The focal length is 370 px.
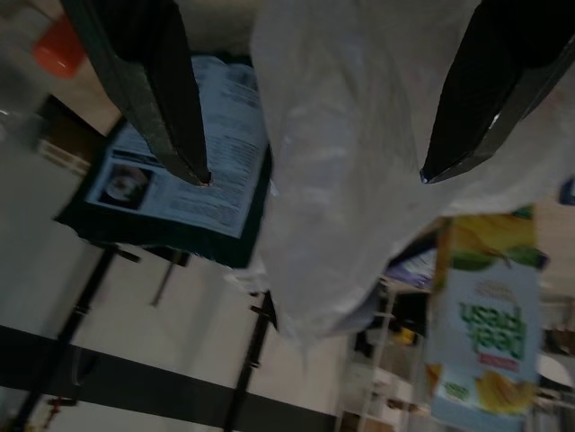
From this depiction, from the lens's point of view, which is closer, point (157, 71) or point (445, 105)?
point (157, 71)

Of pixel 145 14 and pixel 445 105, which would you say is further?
pixel 445 105

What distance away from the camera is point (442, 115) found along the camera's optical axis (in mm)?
96

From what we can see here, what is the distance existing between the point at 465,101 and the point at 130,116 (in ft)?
0.243

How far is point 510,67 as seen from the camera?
6.7cm

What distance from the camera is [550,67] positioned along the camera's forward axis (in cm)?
6.4

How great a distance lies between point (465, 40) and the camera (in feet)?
0.276

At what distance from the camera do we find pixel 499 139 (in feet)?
0.262

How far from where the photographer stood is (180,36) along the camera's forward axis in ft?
0.257

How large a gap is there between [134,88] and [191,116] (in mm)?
24

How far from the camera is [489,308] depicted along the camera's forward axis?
289mm

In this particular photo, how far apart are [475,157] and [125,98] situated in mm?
78

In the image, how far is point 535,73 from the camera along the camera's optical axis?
2.56 inches

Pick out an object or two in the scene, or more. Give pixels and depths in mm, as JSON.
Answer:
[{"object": "carton", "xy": [482, 333], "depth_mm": 285}]

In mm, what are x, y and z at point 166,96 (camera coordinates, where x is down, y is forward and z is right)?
(-23, 73, -24)

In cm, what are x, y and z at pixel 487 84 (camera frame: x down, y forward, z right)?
(-2.6, 7.5, 4.1)

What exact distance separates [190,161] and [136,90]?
0.085 feet
